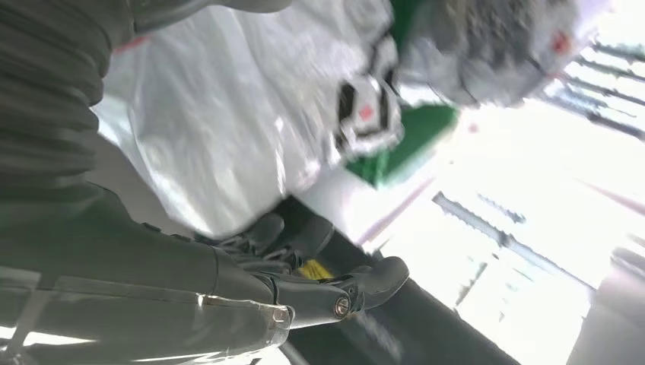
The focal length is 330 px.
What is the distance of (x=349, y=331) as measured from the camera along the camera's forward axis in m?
0.35

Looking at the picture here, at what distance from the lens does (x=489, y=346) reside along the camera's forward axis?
13.67 inches

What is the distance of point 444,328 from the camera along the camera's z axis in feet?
1.18

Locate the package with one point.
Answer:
(221,114)

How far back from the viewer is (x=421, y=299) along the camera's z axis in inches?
15.01

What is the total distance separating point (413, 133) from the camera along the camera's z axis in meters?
0.68

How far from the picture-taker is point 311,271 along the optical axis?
400 mm

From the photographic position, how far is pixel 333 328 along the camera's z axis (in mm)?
353

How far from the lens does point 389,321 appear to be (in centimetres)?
36.2
